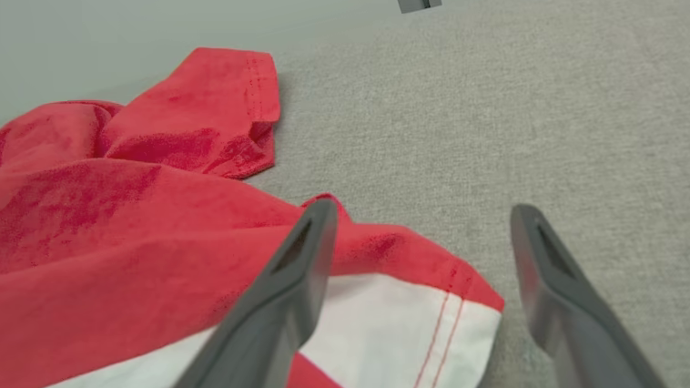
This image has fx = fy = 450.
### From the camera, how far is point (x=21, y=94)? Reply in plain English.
Approximately 97.2 cm.

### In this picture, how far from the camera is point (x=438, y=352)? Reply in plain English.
Looks like 11.9 cm.

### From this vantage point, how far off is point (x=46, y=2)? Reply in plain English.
Point (x=46, y=2) sits about 80.3 cm away.

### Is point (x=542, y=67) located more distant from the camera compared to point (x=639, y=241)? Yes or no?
Yes

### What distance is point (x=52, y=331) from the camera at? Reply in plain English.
Close to 16.8 cm.

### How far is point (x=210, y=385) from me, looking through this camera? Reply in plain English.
Close to 6.7 cm.

